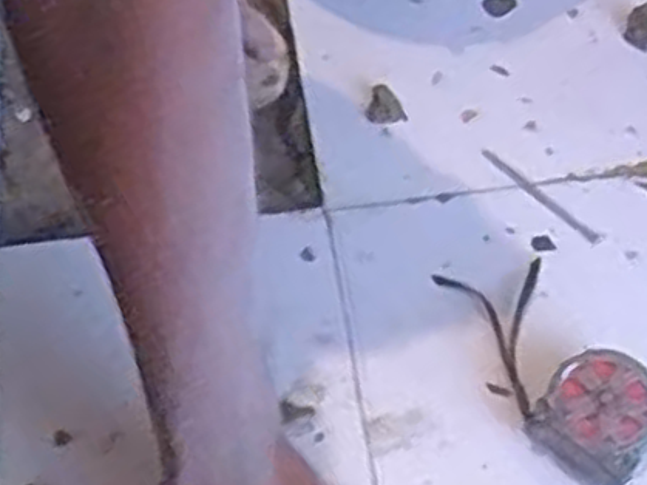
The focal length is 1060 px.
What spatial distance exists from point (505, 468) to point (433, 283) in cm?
12.7

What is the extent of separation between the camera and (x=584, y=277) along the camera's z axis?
0.659 m

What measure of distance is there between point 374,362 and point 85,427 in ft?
0.546

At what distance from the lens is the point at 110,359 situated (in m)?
0.632

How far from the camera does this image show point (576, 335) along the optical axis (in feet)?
2.086

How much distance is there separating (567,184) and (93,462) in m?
0.341

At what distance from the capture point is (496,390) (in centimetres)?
62.0

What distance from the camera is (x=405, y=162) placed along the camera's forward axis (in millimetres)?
705

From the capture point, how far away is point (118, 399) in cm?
62.2

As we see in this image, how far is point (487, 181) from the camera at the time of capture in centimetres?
70.0

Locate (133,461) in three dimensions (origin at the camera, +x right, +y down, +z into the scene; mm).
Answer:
(-103, 121, 603)

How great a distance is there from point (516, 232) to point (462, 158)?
6.7 centimetres

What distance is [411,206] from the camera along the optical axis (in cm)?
68.4

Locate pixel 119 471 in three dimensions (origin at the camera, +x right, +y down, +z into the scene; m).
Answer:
(-0.110, 0.126, 0.599)

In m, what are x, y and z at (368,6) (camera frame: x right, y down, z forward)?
(0.034, -0.172, 0.778)

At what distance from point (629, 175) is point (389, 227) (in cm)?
16.9

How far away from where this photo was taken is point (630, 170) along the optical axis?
2.309ft
